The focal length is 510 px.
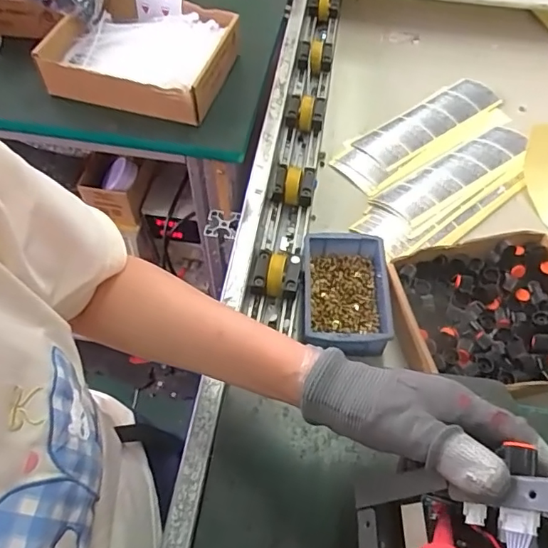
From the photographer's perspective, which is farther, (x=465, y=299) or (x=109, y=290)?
(x=465, y=299)

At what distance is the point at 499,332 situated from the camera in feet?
1.874

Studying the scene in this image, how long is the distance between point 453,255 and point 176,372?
2.909ft

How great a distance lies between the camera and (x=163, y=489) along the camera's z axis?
19.64 inches

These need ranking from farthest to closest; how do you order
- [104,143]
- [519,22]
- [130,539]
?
[519,22]
[104,143]
[130,539]

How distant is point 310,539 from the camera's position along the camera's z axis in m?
0.384

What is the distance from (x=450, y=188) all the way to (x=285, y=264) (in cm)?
28.4

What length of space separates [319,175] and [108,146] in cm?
29.3

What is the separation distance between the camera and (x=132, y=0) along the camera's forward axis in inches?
30.50

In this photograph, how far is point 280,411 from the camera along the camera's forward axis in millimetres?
440

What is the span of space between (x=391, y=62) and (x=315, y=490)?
814 millimetres

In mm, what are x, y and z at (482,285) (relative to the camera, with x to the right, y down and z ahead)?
(247, 14, 593)

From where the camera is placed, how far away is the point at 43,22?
0.761 meters

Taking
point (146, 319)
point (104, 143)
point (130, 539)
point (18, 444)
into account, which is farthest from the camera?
point (104, 143)

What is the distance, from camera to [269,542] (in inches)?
15.09

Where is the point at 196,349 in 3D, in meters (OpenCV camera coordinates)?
(-0.055, 0.054, 0.363)

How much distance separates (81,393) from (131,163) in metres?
0.601

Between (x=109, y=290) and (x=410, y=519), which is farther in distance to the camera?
(x=109, y=290)

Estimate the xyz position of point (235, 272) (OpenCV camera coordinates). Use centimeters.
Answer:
(-4.0, 0.0, 53.9)

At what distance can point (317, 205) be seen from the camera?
71.9 cm

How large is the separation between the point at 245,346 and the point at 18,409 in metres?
0.136

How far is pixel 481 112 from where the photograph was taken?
833mm

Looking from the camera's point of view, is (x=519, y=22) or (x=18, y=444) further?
(x=519, y=22)
